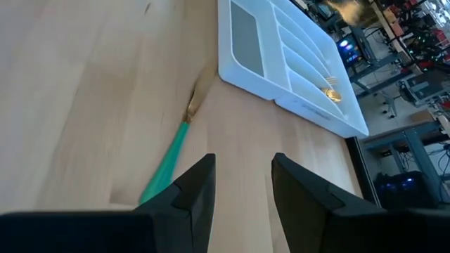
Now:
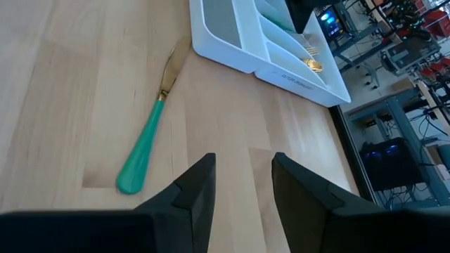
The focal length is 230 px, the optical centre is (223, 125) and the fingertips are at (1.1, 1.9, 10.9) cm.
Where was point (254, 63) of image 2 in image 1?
[275, 91]
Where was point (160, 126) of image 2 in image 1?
[184, 148]
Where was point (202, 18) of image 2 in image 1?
[230, 46]
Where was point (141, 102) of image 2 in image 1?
[168, 124]
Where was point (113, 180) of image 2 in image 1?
[137, 197]
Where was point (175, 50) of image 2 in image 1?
[201, 75]
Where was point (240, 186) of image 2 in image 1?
[254, 213]
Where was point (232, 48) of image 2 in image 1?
[255, 76]
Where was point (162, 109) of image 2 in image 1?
[186, 132]
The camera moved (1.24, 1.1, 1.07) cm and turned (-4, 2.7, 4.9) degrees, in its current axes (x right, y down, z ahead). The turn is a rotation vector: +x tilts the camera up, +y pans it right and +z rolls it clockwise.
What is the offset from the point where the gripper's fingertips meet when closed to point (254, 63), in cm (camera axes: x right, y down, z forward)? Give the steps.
Match in image 1: (275, 91)
Lens distortion: small
Without the rotation = (275, 91) rotated by (4, -2.7, -4.9) degrees = (261, 71)
Parallax in y = 71 - 63 = 8 px, too small to triangulate
Depth by eye ~ 34.7 cm
Right of the camera = (x - centre x) * depth / focal length = (254 - 223) * 34.7 / 230 = 4.7 cm
Down from the camera = (y - centre y) * depth / focal length = (63 - 125) * 34.7 / 230 = -9.4 cm
From the fingertips = (right, down, depth) - fingertips = (4.7, -9.4, 34.7) - (1.1, 1.9, 10.9) = (3.6, -11.3, 23.8) cm
Is that point where the fingertips would close? no
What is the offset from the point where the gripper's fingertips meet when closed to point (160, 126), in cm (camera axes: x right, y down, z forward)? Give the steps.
Match in image 1: (184, 148)
Lens distortion: small
Without the rotation = (184, 148) rotated by (4, -2.7, -4.9) degrees = (174, 136)
Parallax in x = 174 - 160 = 14 px
Pixels from centre = 174 - 223 = -49 px
Depth = (focal length * move right - pixels from centre * move ahead) / parallax = (230 * 1.24 - (-49) * 1.07) / 14 = (285.2 - (-52.43)) / 14 = 337.63 / 14 = 24.1 cm
Right of the camera = (x - centre x) * depth / focal length = (160 - 223) * 24.1 / 230 = -6.6 cm
Down from the camera = (y - centre y) * depth / focal length = (126 - 125) * 24.1 / 230 = 0.1 cm
From the fingertips = (right, down, depth) - fingertips = (-6.6, 0.1, 24.1) - (1.1, 1.9, 10.9) = (-7.7, -1.8, 13.2) cm
Is that point where the fingertips would close? no
